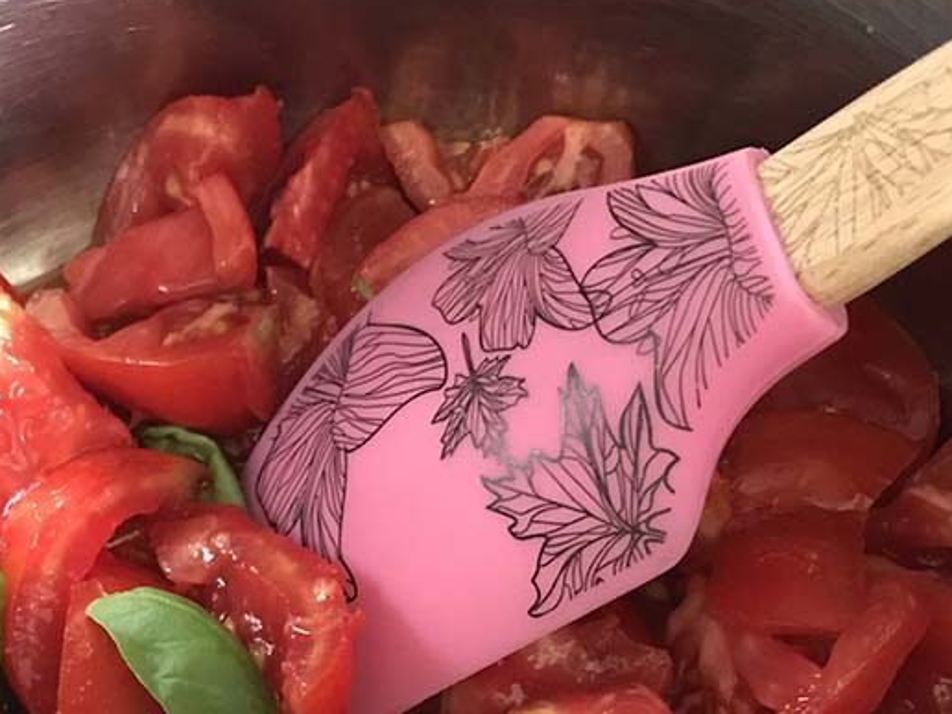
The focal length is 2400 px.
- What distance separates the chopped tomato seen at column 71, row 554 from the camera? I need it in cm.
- It's about 36.4 cm away.
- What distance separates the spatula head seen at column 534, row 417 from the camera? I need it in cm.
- It's about 35.3 cm away.
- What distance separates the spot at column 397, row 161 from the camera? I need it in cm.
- It's about 42.0 cm away.
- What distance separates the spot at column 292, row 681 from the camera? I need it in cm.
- It's about 35.7 cm away.
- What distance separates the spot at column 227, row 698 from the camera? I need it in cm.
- It's about 35.2 cm away.
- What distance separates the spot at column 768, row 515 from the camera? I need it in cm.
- It's about 37.9 cm away.
